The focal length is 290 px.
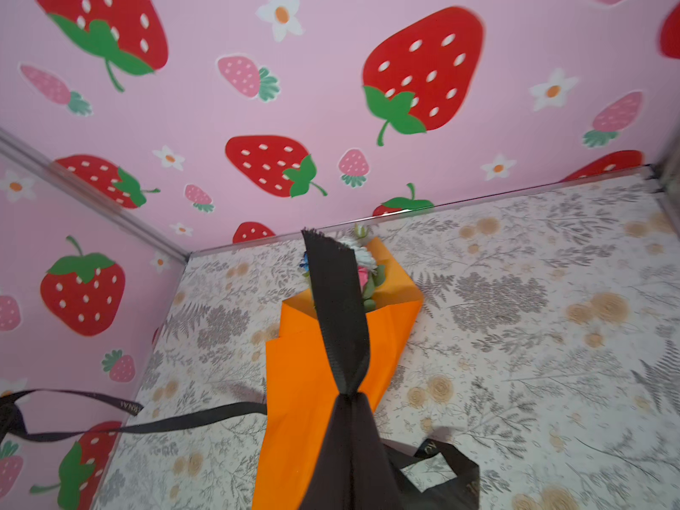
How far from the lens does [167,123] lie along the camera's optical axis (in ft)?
1.834

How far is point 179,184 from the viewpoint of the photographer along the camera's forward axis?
69.4 cm

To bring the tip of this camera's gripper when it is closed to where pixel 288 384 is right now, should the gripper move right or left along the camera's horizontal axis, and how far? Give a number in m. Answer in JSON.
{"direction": "left", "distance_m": 0.100}

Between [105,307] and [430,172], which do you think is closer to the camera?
[430,172]

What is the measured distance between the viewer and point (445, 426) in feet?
1.434

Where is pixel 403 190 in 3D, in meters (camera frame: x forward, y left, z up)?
(0.628, -0.142, 0.135)

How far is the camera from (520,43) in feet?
1.244

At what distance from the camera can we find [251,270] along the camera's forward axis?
77.9cm

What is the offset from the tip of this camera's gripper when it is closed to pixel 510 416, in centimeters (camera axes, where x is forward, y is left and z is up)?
(31.4, -24.5, -17.1)

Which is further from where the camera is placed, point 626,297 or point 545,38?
point 626,297

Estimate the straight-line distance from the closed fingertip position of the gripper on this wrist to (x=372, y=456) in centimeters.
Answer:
2.8

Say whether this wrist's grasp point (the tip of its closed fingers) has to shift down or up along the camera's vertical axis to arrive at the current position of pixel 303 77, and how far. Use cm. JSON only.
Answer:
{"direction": "up", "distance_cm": 31.4}

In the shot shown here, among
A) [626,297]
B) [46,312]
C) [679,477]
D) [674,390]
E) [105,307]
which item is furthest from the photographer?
[105,307]

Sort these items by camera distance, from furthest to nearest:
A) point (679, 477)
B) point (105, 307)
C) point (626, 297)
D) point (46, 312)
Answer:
point (105, 307)
point (46, 312)
point (626, 297)
point (679, 477)

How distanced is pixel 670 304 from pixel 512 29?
1.394ft

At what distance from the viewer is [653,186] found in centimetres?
47.3

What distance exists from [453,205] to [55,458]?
38.99 inches

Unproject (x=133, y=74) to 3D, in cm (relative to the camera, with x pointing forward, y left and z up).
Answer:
(48.5, 34.3, 28.2)

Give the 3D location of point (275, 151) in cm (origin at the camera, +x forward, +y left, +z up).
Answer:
(58.4, 13.0, 19.7)

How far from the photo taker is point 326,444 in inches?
2.87

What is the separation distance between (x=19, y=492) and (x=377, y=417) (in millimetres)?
715

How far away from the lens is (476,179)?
1.893ft

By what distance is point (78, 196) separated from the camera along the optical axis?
0.724 metres

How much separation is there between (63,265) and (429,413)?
0.844m

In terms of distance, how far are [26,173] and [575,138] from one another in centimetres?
111.0

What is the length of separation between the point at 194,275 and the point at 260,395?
0.434m
